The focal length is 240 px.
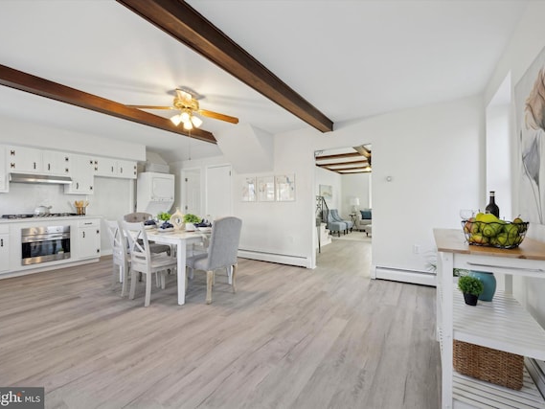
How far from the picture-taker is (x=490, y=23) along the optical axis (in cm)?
177

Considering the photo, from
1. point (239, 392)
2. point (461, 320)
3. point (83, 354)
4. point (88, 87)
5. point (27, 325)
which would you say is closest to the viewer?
point (461, 320)

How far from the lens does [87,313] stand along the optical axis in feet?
8.92

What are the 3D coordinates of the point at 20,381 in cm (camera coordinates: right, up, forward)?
(-167, -118, 170)

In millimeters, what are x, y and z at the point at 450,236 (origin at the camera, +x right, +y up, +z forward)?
(1214, -215, 1580)

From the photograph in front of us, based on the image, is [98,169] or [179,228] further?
[98,169]

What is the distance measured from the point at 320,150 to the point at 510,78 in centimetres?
267

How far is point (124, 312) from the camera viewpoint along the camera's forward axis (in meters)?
2.73

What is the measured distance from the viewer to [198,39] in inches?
72.3

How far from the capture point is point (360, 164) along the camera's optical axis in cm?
781

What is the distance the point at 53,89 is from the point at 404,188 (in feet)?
15.3

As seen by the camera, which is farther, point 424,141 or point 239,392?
point 424,141

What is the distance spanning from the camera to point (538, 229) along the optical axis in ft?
4.48

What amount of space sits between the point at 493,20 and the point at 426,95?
1.35m

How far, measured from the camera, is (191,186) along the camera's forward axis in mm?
7086

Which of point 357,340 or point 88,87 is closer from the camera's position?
point 357,340

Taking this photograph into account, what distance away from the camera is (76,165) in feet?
16.8

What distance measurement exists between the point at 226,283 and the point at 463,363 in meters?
2.93

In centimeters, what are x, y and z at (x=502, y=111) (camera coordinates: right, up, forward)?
(268, 108, 268)

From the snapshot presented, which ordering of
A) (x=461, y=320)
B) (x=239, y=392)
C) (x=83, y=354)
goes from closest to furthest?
(x=461, y=320) < (x=239, y=392) < (x=83, y=354)

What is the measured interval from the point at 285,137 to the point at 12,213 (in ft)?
17.0

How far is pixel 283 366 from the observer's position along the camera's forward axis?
1763 mm

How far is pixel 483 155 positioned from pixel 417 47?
1842 millimetres
